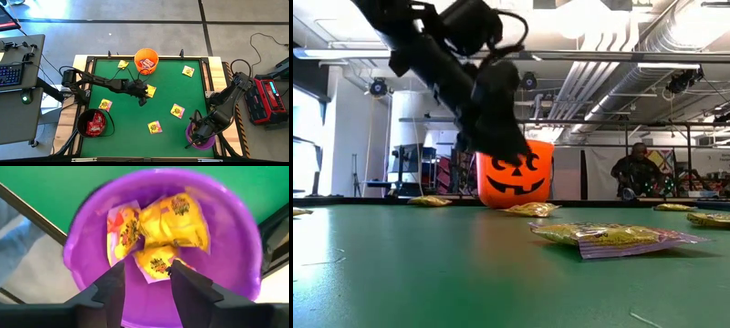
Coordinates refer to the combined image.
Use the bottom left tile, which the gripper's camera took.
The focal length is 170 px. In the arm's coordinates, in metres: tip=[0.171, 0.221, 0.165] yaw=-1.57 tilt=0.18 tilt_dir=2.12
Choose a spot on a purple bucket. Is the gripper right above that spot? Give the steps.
Purple bucket: at (236, 234)
Spot straight below the gripper: (157, 210)
Offset right in the picture ≈ 0.070 m
Offset up in the picture ≈ 0.005 m (as if seen from straight overhead; perspective puts the point's pixel below the landing spot)
Picture right, in the arm's axes = (cos(yaw), sin(yaw)) = (cos(-1.57), sin(-1.57)) = (0.001, -1.000)
Picture up, in the arm's axes = (-sin(yaw), cos(yaw)) = (1.000, 0.001)
Move = offset right * picture right + offset up * picture up = 0.070 * (0.001, -1.000) + 0.005 * (1.000, 0.001) = (0.005, -0.070) m
New position = tip + move = (0.171, 0.221) + (0.005, -0.070) = (0.176, 0.151) m
Distance to move = sqrt(0.005^2 + (-0.070)^2) = 0.070 m
Lined up (within 0.02 m)? 0.070 >= 0.02, so no
